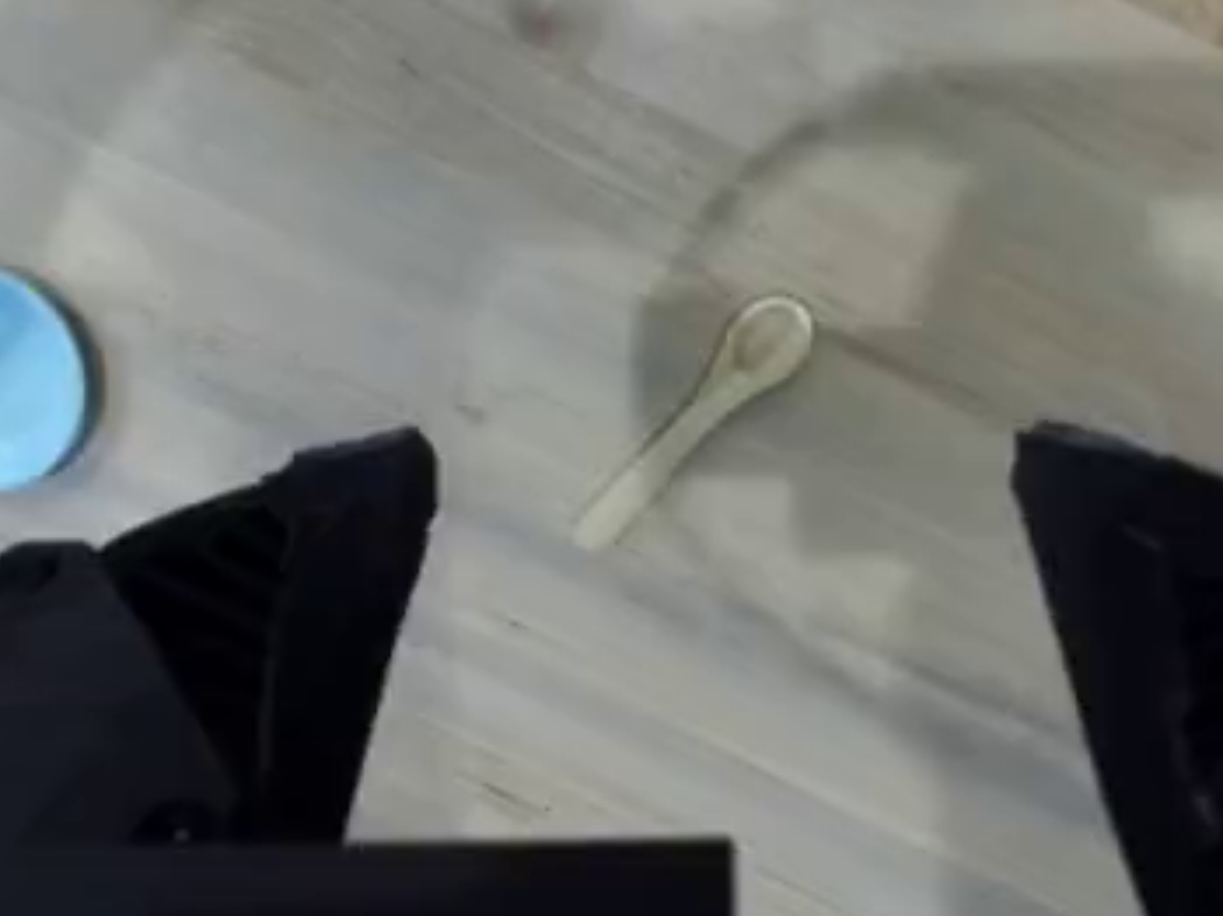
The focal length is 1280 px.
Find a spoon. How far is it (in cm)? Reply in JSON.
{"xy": [700, 417], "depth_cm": 42.7}
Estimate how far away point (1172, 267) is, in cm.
40.5
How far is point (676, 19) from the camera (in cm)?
40.5
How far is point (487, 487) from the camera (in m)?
0.440
